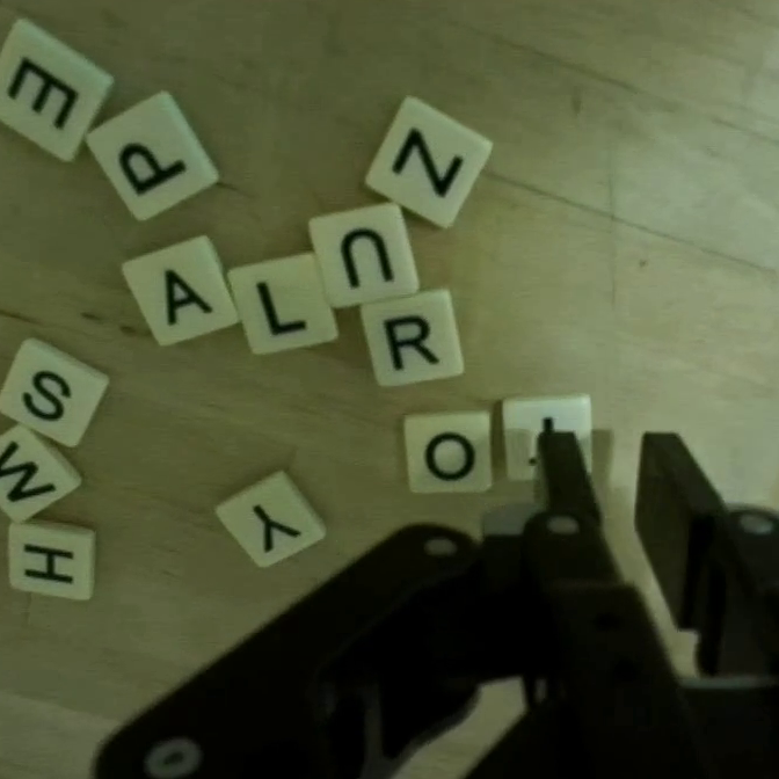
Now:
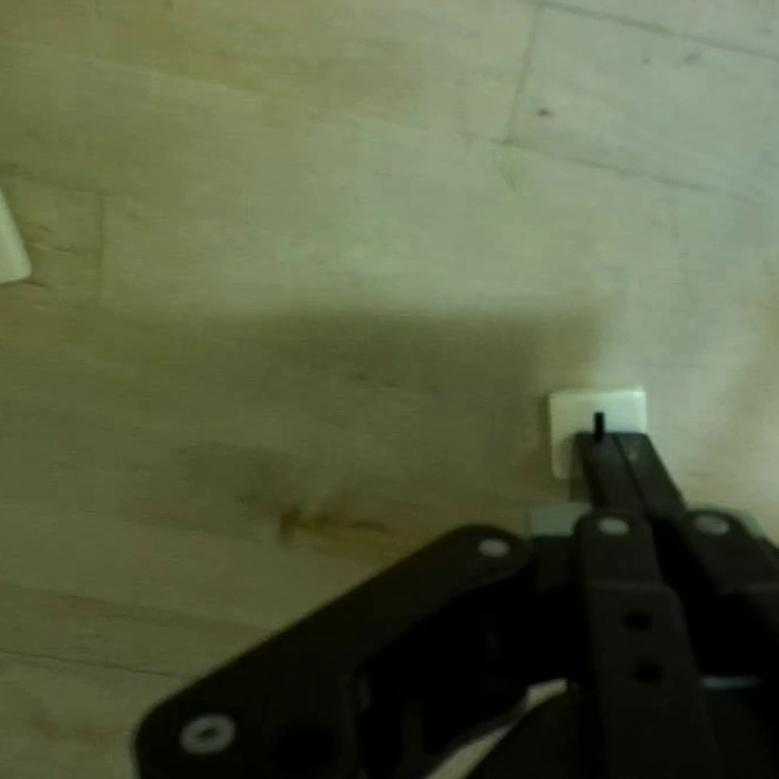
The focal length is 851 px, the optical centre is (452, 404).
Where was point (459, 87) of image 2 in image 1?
out of view
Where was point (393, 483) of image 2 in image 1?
hidden
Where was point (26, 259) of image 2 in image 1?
[491, 473]
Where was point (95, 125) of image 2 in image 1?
[579, 382]
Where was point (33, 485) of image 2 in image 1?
hidden
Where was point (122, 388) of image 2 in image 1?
hidden
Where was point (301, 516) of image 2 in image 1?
hidden
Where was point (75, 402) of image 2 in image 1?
hidden
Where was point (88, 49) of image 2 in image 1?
[595, 328]
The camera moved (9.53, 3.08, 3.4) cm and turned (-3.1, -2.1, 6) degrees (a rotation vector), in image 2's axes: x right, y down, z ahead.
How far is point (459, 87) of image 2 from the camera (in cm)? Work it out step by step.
Same point in image 1: out of view, so can't triangulate
Depth by eye ≈ 14.5 cm
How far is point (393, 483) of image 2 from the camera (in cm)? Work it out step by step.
Same point in image 1: hidden, so can't triangulate
Depth by eye ≈ 18.0 cm
